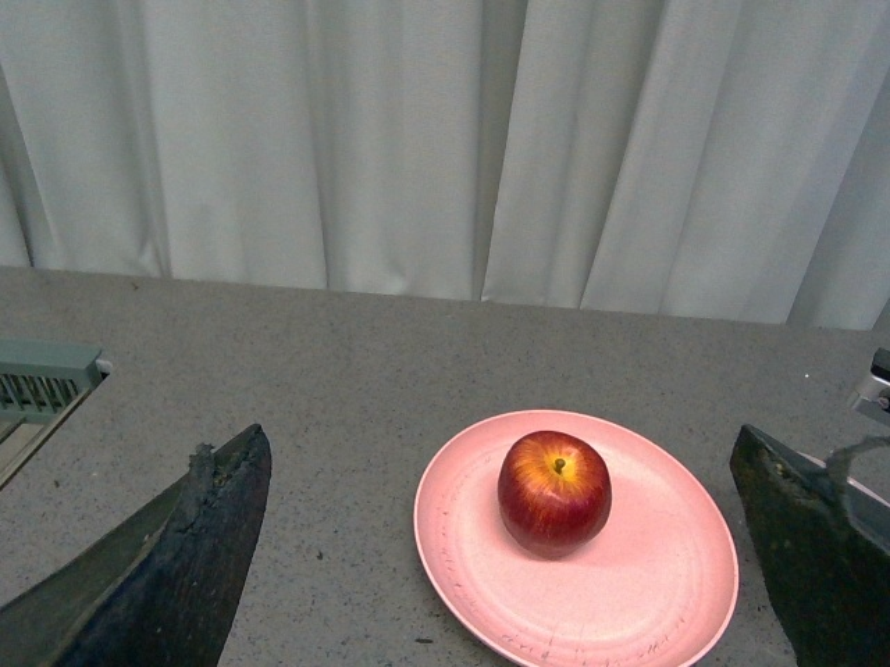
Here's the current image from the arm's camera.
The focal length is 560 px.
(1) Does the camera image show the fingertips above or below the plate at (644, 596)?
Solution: Above
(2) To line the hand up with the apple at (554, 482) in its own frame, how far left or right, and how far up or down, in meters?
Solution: Right: 0.062 meters, down: 0.195 meters
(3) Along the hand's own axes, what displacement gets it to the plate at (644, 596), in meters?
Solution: Right: 0.125 meters, down: 0.268 meters, forward: 0.157 meters
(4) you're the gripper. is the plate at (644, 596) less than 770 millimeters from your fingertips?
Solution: Yes
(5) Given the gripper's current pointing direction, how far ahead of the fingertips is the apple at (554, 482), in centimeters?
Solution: About 19.0 centimeters
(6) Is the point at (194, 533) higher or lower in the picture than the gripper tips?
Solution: Lower
